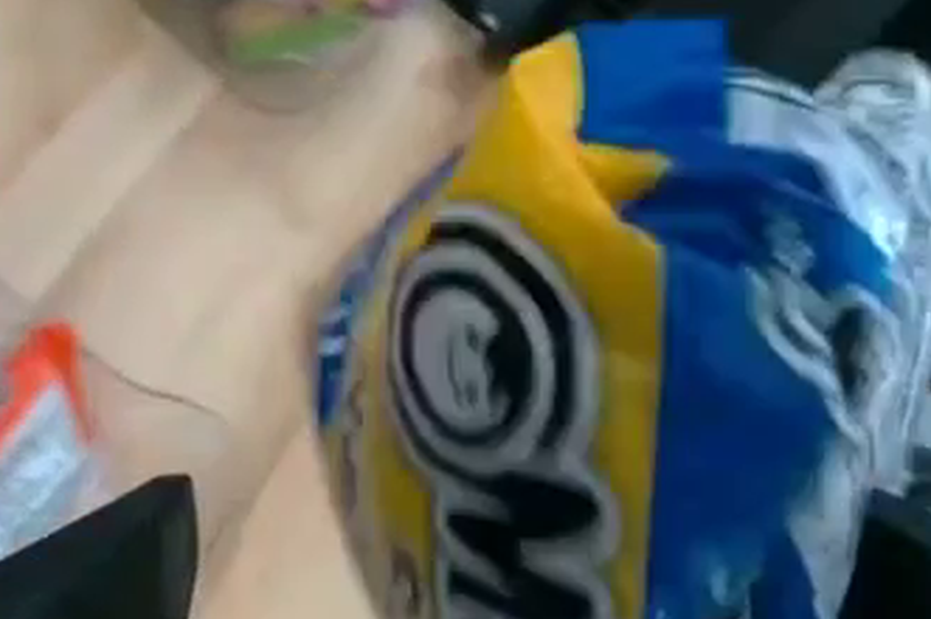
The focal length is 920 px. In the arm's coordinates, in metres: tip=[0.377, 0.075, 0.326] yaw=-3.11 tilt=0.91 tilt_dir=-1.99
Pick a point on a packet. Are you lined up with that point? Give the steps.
Packet: pixel (625, 403)
Where the gripper would land if it went straight down: (511, 507)
Offset right in the image ≈ -0.013 m, after correcting for the viewing angle (in raw pixels, the point is right of the landing spot)
Offset up in the image ≈ -0.002 m
Image right, in the arm's axes = (cos(yaw), sin(yaw)) = (cos(-3.11), sin(-3.11)) = (-1.000, -0.032)
Image up, in the arm's axes = (-sin(yaw), cos(yaw)) = (0.032, -1.000)
Move = offset right × image right + offset up × image up = -0.013 × (-1.000, -0.032) + (-0.002) × (0.032, -1.000) = (0.013, 0.002) m
Goal = tip + move = (0.377, 0.075) + (0.013, 0.002) = (0.390, 0.077) m
Length of the move = √(0.013² + 0.002²) = 0.013 m
Lined up (within 0.02 m)? 0.013 < 0.02, so yes
